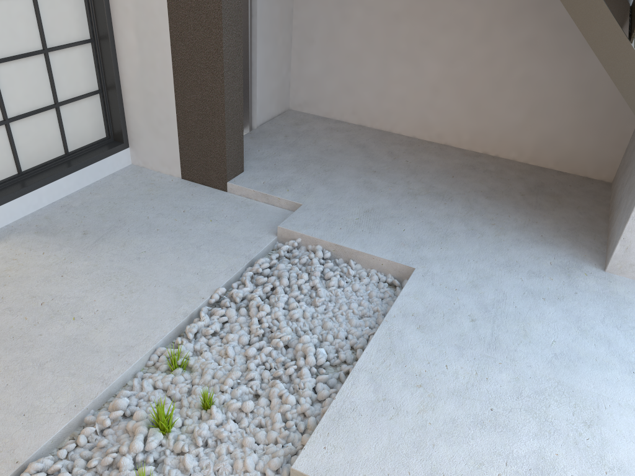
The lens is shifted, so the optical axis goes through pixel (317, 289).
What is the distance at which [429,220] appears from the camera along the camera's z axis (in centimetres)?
282

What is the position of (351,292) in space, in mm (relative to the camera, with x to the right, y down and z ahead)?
(151, 14, 2401)

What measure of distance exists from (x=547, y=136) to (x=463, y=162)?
529 millimetres

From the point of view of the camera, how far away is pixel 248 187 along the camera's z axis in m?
2.99

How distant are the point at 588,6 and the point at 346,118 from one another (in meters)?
2.05

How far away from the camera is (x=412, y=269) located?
8.08ft

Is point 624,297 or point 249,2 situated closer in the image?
point 624,297

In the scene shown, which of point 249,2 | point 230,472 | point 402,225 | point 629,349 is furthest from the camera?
point 249,2

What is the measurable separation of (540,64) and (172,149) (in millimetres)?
2205

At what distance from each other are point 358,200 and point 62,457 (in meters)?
1.93

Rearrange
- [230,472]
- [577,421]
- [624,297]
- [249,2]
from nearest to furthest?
1. [230,472]
2. [577,421]
3. [624,297]
4. [249,2]

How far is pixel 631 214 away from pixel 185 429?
80.2 inches

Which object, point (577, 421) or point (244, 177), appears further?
point (244, 177)

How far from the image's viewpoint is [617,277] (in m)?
2.51

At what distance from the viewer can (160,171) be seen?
10.5ft

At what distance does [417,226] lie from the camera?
277cm

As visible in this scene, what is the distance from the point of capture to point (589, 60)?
3.12 meters

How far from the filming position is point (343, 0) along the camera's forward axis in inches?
139

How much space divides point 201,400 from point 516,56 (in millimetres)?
2766

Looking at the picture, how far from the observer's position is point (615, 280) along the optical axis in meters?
2.49

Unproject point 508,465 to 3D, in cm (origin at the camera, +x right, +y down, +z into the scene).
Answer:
(57, 52, 162)

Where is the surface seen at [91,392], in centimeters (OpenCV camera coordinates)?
(-75, 34, 181)

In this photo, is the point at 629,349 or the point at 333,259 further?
the point at 333,259
